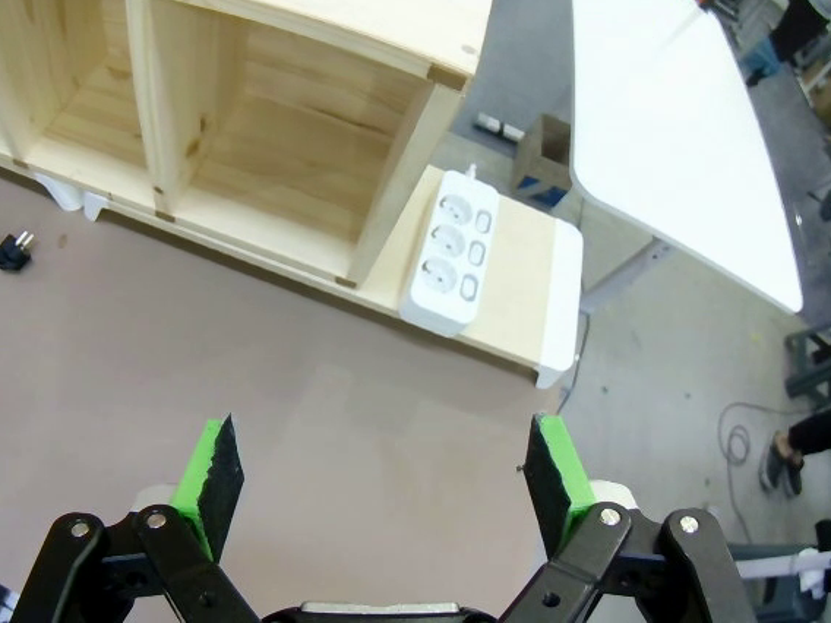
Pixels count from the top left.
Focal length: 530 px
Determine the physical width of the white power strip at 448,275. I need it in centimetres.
6.9 cm, roughly.
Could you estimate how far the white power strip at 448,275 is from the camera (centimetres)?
Estimated at 50.3 cm.
